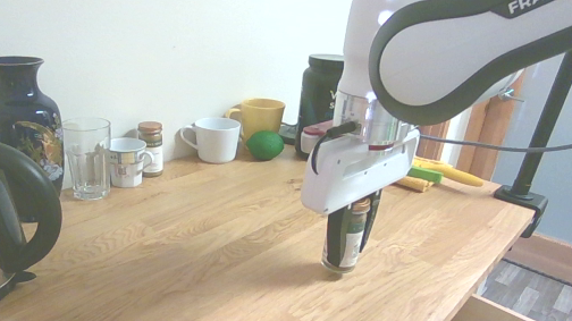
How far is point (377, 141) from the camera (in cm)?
51.1
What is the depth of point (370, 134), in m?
0.496
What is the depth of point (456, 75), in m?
0.340
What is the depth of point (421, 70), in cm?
35.0
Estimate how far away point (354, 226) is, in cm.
61.6
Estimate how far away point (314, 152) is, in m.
0.477
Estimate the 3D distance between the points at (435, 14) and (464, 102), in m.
0.073
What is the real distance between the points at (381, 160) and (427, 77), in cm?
20.8
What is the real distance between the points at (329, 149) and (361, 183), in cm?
8.1
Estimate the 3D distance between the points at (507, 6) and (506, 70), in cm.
4.5
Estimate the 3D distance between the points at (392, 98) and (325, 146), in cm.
11.4
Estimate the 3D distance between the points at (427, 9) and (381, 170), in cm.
24.2
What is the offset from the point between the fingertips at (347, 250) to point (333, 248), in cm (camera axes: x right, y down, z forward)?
-2.5, -0.4, -1.9
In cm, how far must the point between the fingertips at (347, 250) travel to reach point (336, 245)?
3.6
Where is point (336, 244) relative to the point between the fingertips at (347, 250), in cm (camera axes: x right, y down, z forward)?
-2.3, -1.1, -2.8
